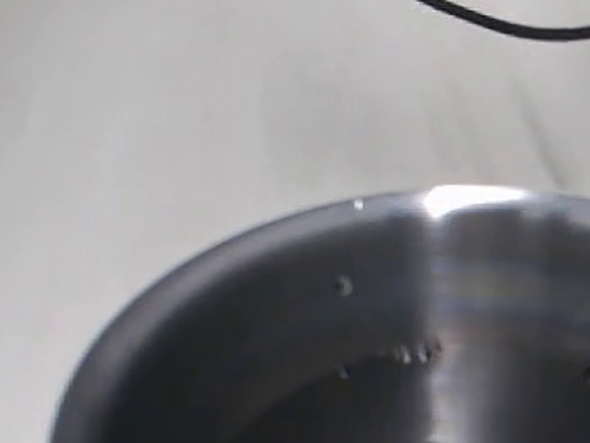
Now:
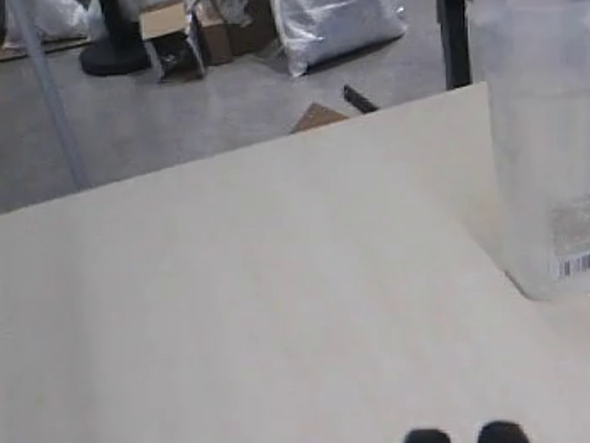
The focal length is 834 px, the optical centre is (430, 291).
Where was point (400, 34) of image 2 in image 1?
out of view
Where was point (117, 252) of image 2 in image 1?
[281, 21]
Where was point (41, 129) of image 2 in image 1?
out of view
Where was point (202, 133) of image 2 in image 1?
hidden
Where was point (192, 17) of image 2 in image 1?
out of view
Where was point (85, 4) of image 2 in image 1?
out of view
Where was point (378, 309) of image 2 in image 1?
out of view
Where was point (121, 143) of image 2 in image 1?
hidden
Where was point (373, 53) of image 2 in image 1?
out of view
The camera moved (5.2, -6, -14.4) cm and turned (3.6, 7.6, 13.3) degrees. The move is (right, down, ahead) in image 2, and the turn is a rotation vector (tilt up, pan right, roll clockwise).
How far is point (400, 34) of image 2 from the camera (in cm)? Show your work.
Same point in image 1: out of view, so can't triangulate
Estimated depth ≈ 329.1 cm
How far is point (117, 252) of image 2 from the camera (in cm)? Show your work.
Same point in image 1: (281, 21)
Lens distortion: small
Corrected for the turn = (281, 21) rotated by (-3.6, -7.6, -13.3) degrees = (114, 123)
Parallax in y = 123 - 252 = -129 px
Pixels from centre = 123 - 291 = -168 px
Depth = (focal length · move down - pixels from centre · move ahead) / parallax = (834 · (-6) - (-168) · (-14.4)) / (-129) = (-5004 - 2419.2) / (-129) = -7423.2 / (-129) = 57.5 cm
